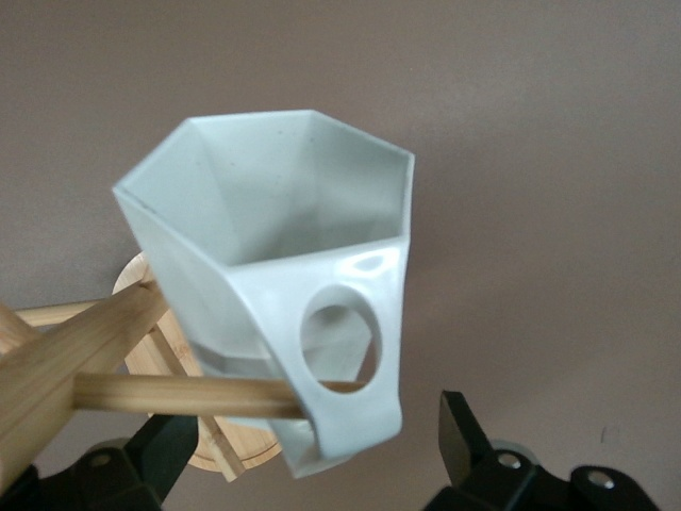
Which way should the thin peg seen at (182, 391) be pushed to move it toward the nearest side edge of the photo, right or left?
left
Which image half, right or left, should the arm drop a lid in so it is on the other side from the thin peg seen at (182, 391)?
right
